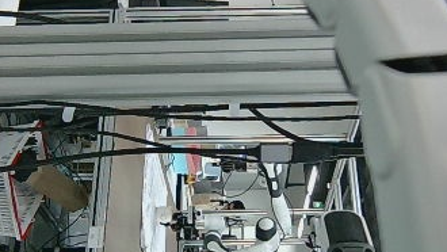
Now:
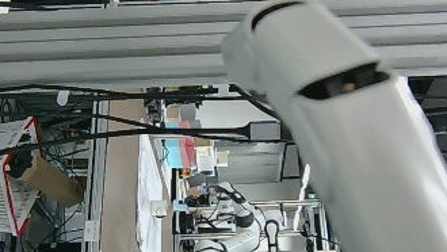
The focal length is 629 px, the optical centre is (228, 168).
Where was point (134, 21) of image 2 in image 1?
[145, 36]
